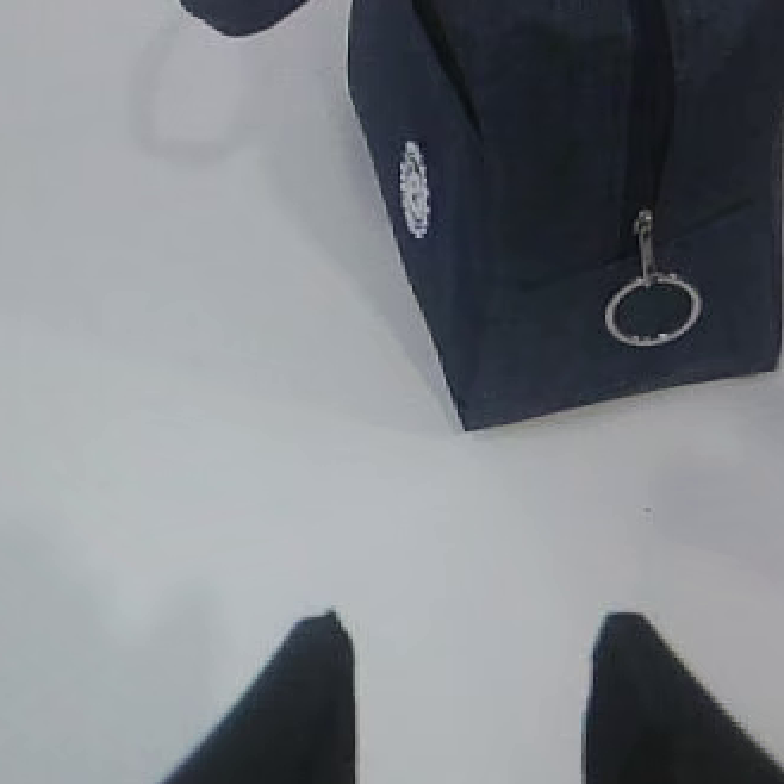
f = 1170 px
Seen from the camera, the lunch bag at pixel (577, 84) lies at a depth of 30.8 cm.
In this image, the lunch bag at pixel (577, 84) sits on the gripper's right.
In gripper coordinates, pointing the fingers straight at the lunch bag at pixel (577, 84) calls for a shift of 3.0 cm right and 4.0 cm up.
